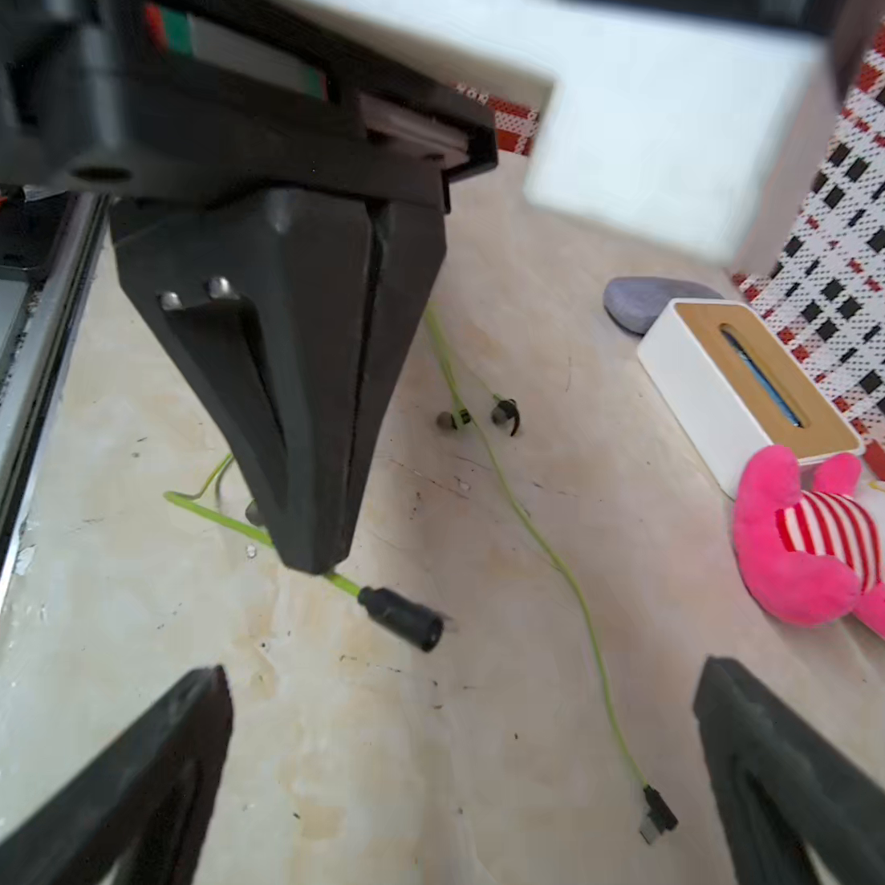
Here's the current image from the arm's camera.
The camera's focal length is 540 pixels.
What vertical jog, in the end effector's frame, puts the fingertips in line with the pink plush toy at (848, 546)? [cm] down: 15.7
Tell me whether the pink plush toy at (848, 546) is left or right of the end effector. right
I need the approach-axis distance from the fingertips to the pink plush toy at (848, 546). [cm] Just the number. 23.1
